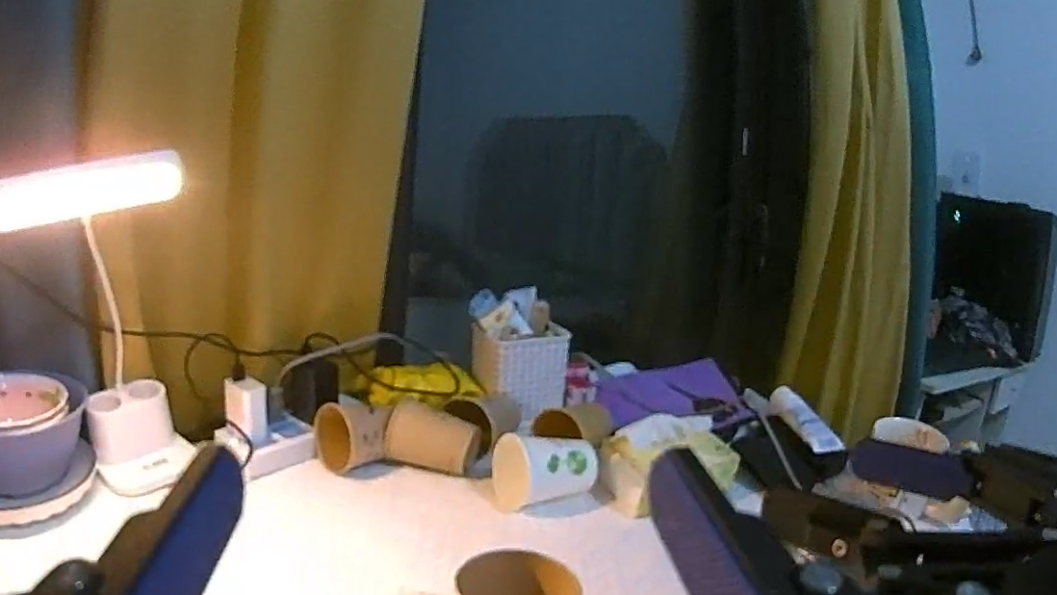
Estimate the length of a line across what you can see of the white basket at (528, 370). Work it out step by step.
Real span ~ 11.4 cm
Edge pixels: (473, 374), (565, 374)
Span in the image = 565 - 473 = 92 px
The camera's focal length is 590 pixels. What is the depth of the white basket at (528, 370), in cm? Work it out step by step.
Distance = focal length * real span / span in the image = 590 * 11.4 / 92 = 73.1 cm
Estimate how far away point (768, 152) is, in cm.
109.5
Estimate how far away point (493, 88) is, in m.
0.947
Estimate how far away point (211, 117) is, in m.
0.543
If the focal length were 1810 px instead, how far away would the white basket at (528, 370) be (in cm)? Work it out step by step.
Distance = focal length * real span / span in the image = 1810 * 11.4 / 92 = 224.3 cm
